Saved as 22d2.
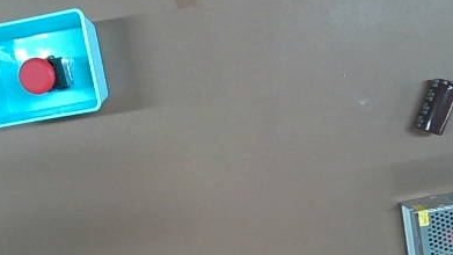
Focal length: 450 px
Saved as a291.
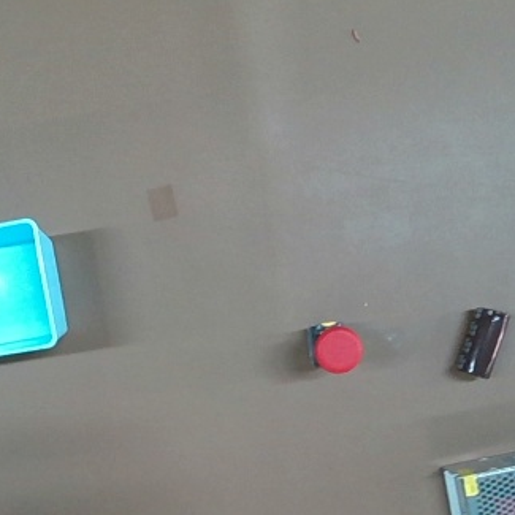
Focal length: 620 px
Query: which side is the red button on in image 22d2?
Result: left
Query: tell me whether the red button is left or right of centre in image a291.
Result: right
